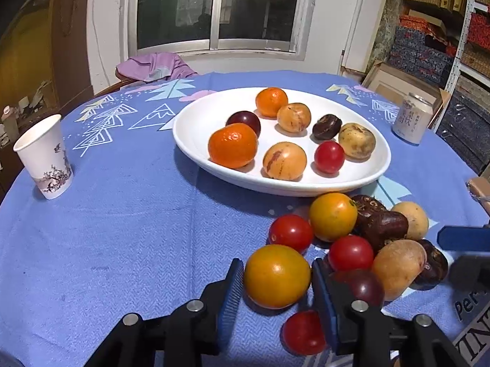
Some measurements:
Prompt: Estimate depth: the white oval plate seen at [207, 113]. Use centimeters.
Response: It's roughly 26.3 centimeters from the lens.

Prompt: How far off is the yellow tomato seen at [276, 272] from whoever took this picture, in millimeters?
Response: 110 millimeters from the camera.

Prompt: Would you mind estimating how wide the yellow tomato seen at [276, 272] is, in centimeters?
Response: I'd put it at 3.6 centimeters.

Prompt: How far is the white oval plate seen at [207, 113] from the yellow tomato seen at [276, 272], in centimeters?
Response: Straight line: 24.2 centimeters.

